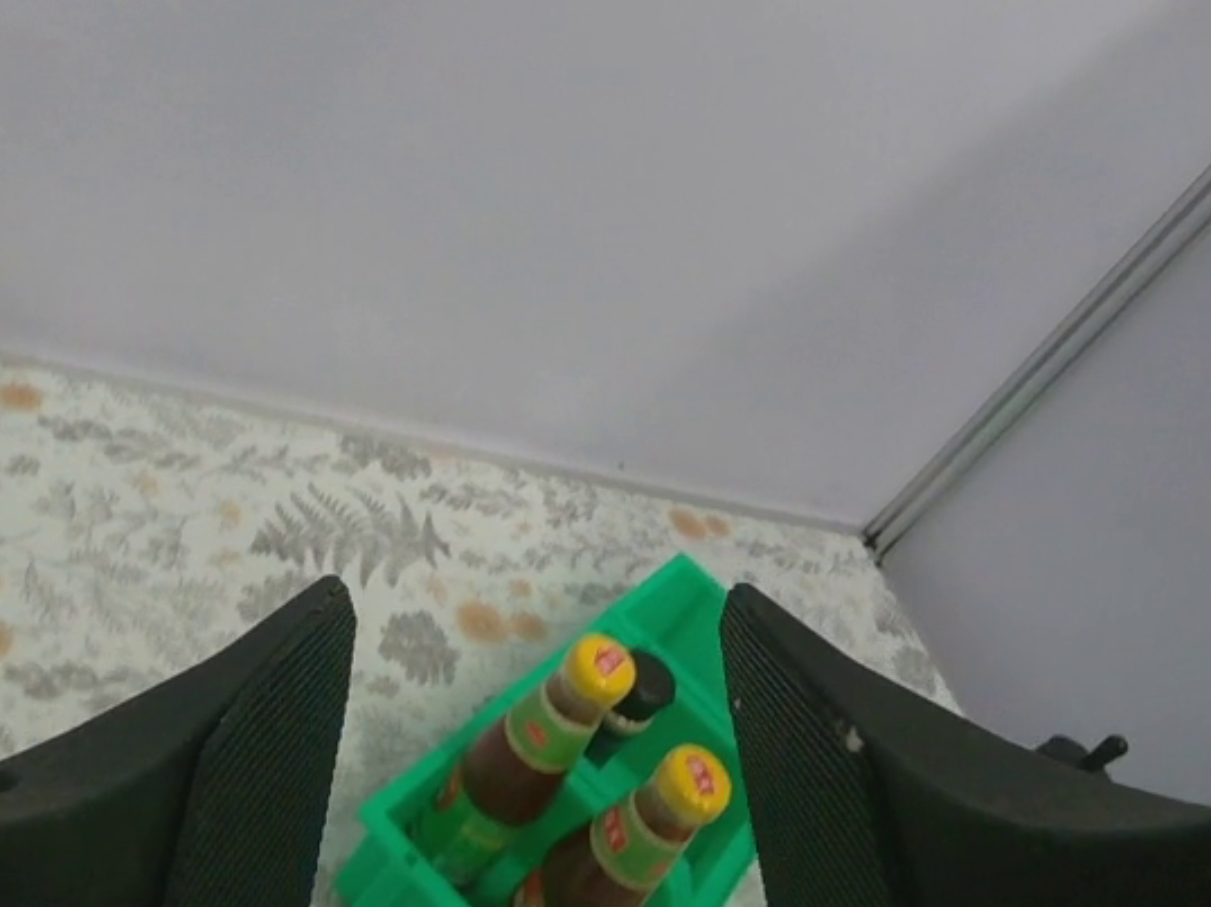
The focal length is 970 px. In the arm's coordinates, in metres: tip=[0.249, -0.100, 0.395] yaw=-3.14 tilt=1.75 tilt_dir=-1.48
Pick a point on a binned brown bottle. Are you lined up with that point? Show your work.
Binned brown bottle: at (518, 757)
Going straight down, the gripper lands: below the image
Gap right in the image ≈ 0.117 m
Gap up in the image ≈ 0.178 m
Image right, in the arm's axes = (cos(yaw), sin(yaw)) = (cos(-3.14), sin(-3.14)) = (-1.000, -0.002)
Image up, in the arm's axes = (-sin(yaw), cos(yaw)) = (0.002, -1.000)
Move = gap right × image right + gap up × image up = 0.117 × (-1.000, -0.002) + 0.178 × (0.002, -1.000) = (-0.117, -0.178) m
New position = tip + move = (0.249, -0.100) + (-0.117, -0.178) = (0.132, -0.278) m
Length of the move = √((-0.117)² + (-0.178)²) = 0.213 m
Lined up (within 0.02 m)? 0.213 ≥ 0.02, so no
